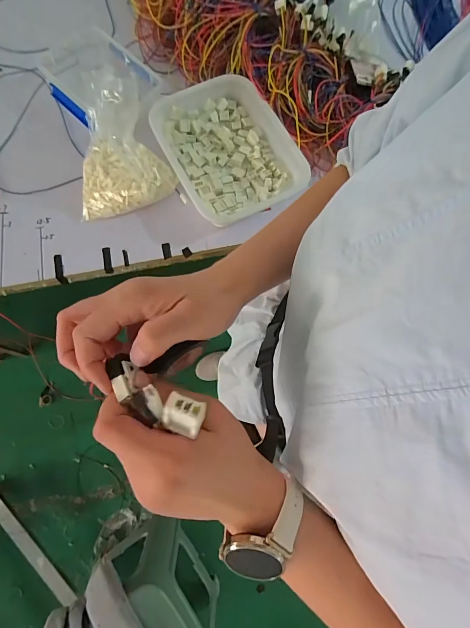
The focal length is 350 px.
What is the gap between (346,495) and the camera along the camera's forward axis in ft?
0.71

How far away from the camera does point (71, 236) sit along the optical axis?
68.6 centimetres

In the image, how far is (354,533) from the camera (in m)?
0.21

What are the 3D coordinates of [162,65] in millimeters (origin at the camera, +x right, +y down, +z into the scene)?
(-179, -597, 811)

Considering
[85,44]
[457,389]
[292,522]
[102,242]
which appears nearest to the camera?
[457,389]

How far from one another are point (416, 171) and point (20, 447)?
1.51 meters

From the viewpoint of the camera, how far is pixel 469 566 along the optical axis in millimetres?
178

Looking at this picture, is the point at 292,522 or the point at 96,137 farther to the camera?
the point at 96,137

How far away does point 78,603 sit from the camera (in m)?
0.81

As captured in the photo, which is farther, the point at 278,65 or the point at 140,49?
the point at 140,49

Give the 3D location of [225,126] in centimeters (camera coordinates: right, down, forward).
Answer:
(-2.5, -40.8, 74.6)

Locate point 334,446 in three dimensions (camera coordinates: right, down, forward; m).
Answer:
(0.061, 0.083, 0.227)

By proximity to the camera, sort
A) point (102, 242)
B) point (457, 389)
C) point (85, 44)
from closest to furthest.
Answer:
point (457, 389)
point (102, 242)
point (85, 44)

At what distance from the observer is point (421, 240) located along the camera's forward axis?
207mm

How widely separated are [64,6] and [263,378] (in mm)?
970

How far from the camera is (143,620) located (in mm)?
795

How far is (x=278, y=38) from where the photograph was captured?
75.4 cm

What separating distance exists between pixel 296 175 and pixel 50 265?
532 millimetres

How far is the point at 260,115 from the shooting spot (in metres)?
0.74

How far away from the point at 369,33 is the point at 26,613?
1852 mm

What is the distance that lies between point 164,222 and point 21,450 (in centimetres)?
110.0

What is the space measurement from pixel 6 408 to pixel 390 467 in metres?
1.47

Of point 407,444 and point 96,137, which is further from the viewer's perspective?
point 96,137
